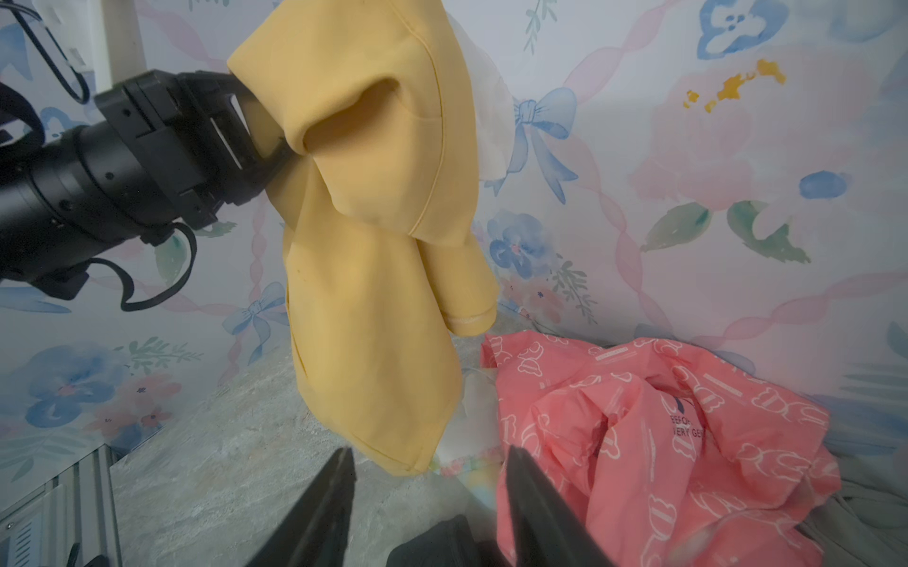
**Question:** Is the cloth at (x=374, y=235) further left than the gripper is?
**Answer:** yes

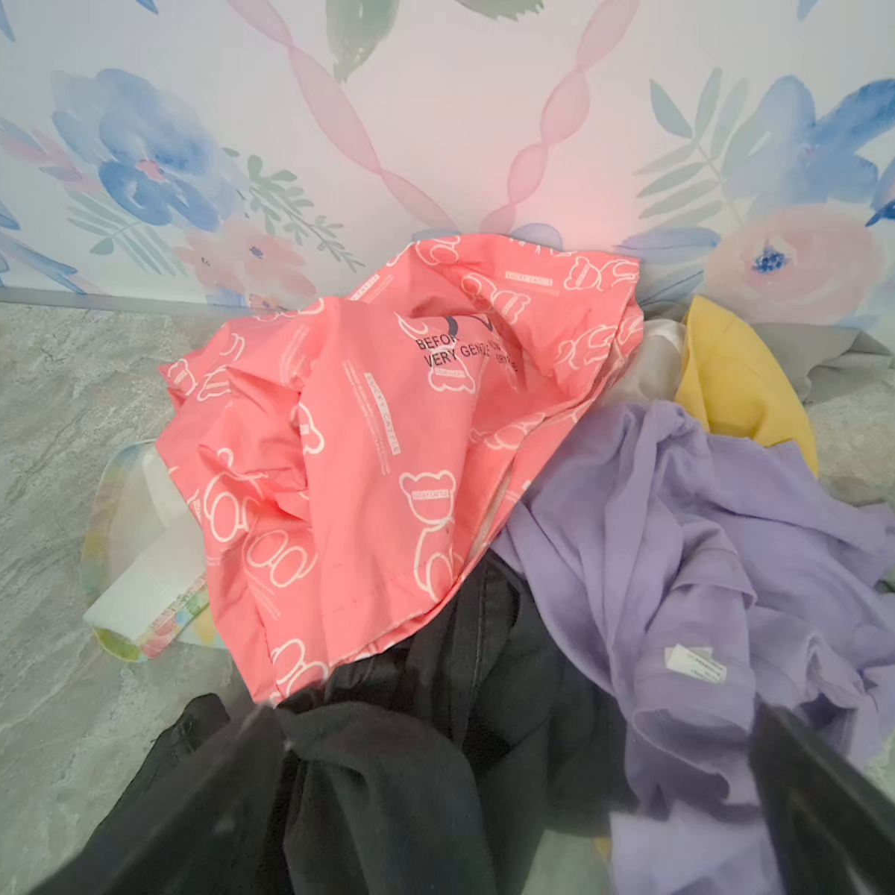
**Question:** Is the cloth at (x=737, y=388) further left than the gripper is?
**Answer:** no

